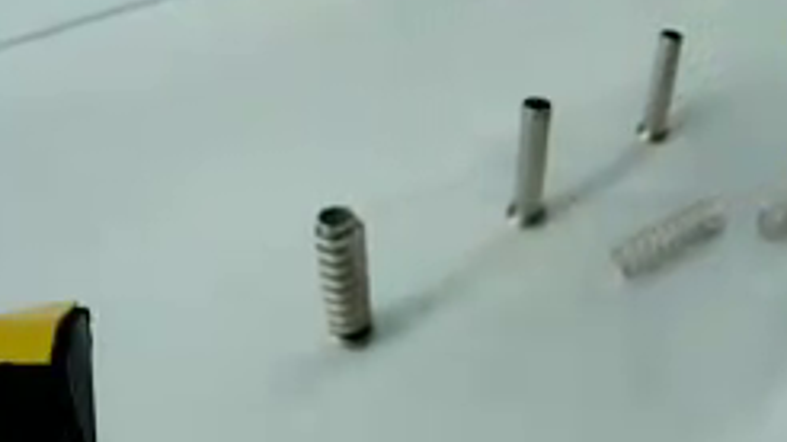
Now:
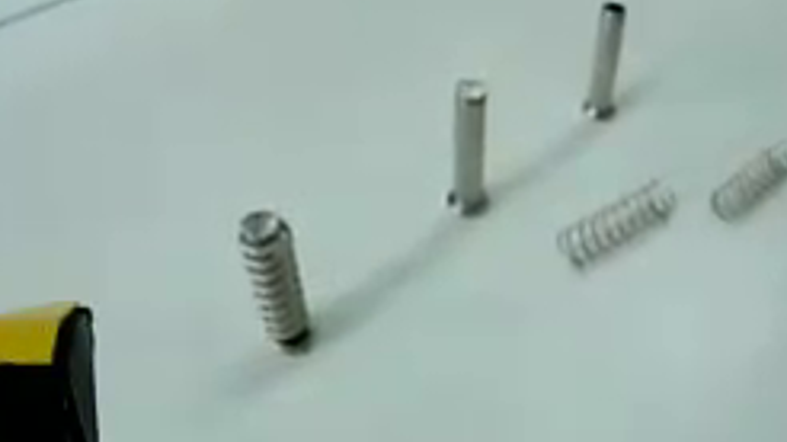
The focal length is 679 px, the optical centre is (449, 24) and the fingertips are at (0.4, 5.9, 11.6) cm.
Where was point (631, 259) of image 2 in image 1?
[679, 275]
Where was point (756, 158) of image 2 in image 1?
out of view
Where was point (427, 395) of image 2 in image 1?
[481, 393]
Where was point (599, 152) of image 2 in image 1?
[652, 172]
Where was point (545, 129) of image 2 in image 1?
[602, 148]
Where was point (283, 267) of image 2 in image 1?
[353, 262]
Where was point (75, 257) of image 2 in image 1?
[124, 254]
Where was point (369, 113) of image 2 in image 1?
[431, 126]
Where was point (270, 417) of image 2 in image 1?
[326, 411]
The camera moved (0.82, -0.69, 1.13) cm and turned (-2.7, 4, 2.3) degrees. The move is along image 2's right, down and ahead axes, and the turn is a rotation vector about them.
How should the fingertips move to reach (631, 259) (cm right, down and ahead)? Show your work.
In image 1: (679, 275)
Lens distortion: too large to triangulate
Depth ≈ 24.5 cm
Right of the camera ≈ 7.0 cm
Down from the camera ≈ 9.1 cm
From the fingertips = (right, down, depth) − fingertips = (7.0, 9.1, 24.5) − (0.4, 5.9, 11.6) = (6.6, 3.2, 12.9) cm
Would closing now pinch that exact spot? no
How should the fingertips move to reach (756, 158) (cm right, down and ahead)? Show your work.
In image 1: out of view, so can't triangulate
Depth ≈ 28.1 cm
Right of the camera ≈ 13.9 cm
Down from the camera ≈ 6.1 cm
From the fingertips = (right, down, depth) − fingertips = (13.9, 6.1, 28.1) − (0.4, 5.9, 11.6) = (13.5, 0.2, 16.5) cm
Would closing now pinch that exact spot? no
